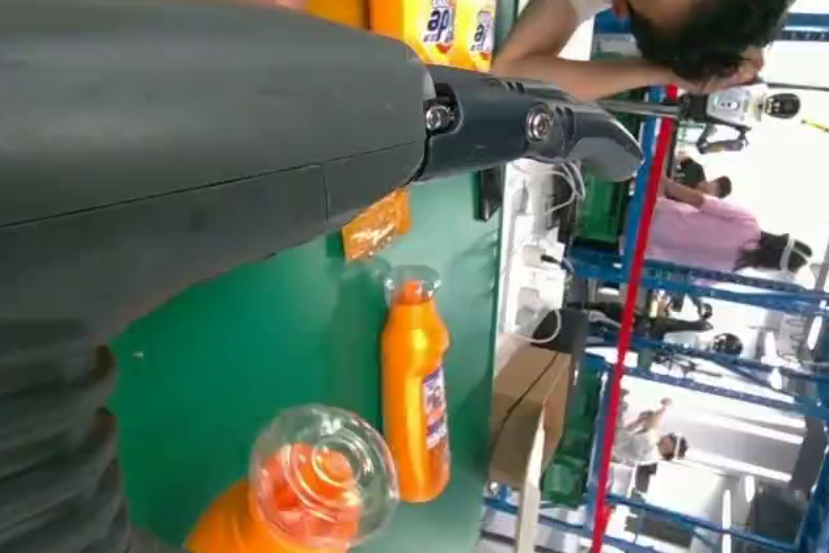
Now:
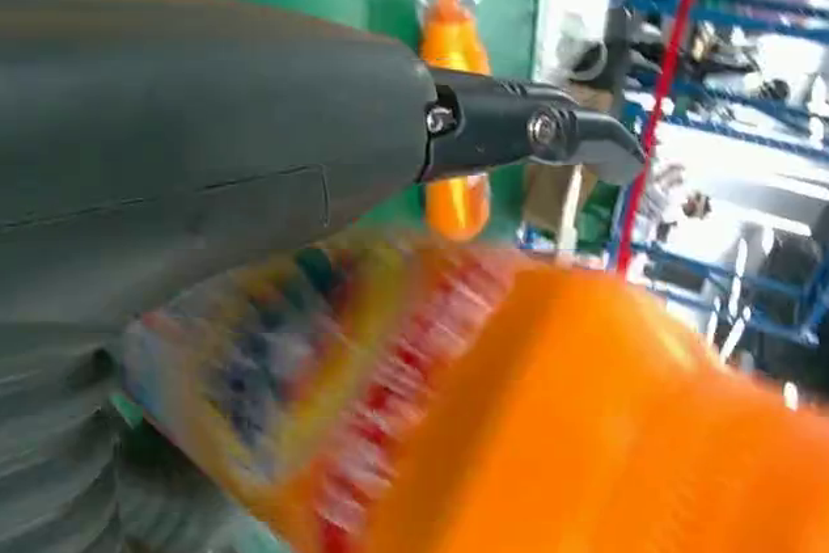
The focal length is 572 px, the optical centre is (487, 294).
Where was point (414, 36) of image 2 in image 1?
[381, 315]
